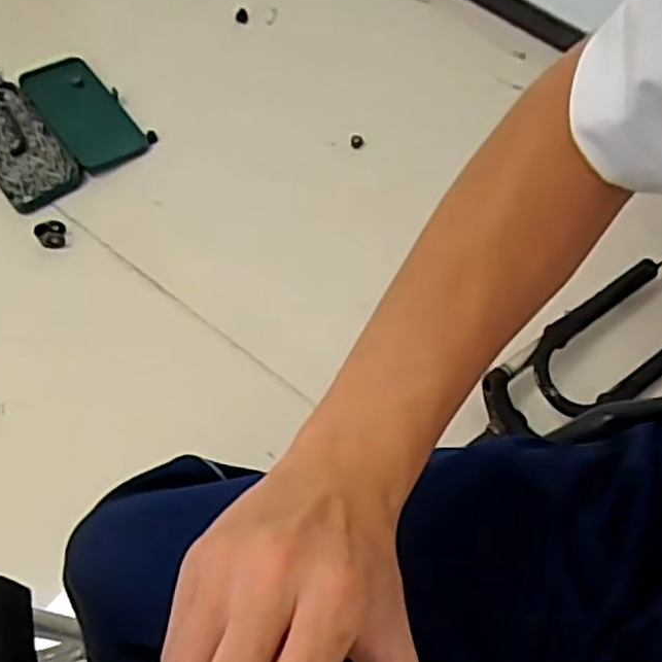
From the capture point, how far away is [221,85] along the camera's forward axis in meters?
1.36

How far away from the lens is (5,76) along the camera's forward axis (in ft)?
4.47

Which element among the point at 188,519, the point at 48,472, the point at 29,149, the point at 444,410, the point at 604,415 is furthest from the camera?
the point at 29,149

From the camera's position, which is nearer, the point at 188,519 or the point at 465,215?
the point at 465,215

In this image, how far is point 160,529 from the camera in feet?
1.46

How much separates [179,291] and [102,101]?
1.243 ft

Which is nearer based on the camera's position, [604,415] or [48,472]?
[604,415]

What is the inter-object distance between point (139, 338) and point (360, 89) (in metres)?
0.57

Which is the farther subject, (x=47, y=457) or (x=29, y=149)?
(x=29, y=149)

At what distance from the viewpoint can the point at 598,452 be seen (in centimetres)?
47.7

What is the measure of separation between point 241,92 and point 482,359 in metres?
1.13

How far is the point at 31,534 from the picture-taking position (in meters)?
0.99

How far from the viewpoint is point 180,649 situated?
0.23 meters

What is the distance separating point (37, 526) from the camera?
1.00 meters

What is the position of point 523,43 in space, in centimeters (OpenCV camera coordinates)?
(32.8, -47.2, 140.4)

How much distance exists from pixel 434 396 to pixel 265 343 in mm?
828

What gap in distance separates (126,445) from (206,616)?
2.766ft

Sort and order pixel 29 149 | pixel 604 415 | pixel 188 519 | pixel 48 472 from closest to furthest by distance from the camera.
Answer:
pixel 188 519 < pixel 604 415 < pixel 48 472 < pixel 29 149

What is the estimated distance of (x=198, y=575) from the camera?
253mm

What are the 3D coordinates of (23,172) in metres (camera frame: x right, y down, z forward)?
(-0.478, -0.233, 1.243)

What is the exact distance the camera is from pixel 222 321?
1.14 meters

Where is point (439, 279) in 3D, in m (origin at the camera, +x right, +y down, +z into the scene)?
(0.046, -0.019, 0.336)

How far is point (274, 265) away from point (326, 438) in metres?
0.93
